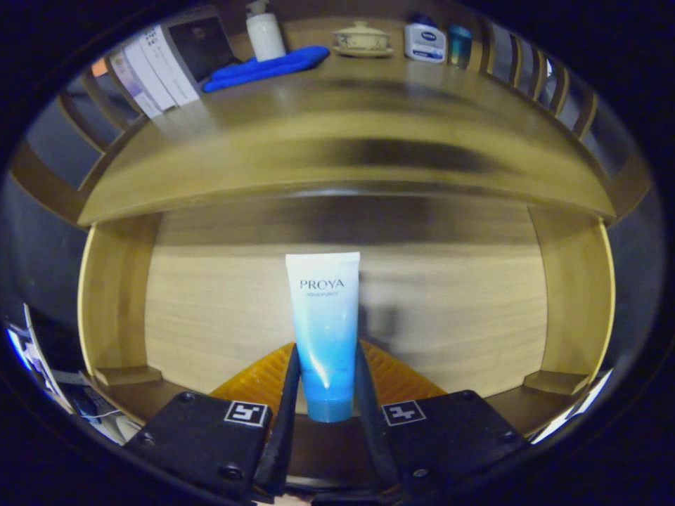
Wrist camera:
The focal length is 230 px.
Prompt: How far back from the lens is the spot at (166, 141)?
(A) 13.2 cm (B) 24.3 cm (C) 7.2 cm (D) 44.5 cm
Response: A

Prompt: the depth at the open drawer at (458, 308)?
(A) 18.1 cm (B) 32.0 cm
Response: A

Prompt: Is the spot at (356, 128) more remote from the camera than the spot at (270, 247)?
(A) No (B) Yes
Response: A

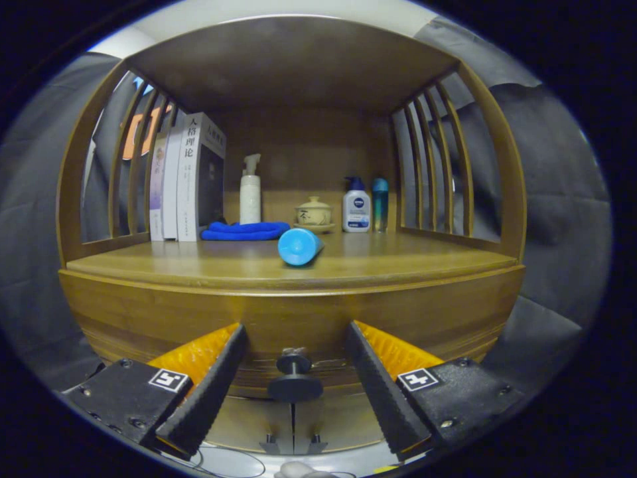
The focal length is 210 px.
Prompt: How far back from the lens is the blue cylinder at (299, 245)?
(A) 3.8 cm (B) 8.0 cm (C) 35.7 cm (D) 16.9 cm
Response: D

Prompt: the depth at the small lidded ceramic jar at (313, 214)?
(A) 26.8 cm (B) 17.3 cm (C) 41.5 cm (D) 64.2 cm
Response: C

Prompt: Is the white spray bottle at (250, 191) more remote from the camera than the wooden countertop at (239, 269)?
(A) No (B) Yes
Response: B

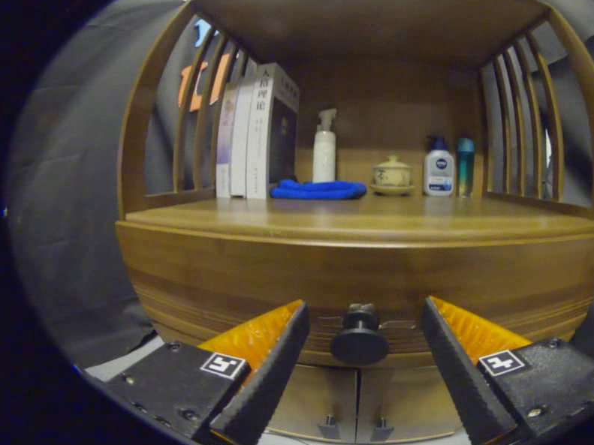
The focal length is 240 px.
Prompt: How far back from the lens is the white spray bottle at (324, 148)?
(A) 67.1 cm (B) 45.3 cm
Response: B

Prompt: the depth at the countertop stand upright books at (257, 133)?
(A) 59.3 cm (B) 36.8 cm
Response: B

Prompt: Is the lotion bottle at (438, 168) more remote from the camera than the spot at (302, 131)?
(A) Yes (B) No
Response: B

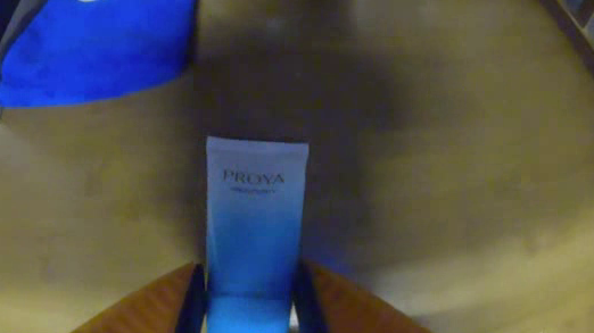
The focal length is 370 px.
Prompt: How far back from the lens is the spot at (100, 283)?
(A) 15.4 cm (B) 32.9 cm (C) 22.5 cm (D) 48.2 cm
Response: A

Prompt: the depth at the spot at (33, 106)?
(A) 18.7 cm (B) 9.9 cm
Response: A

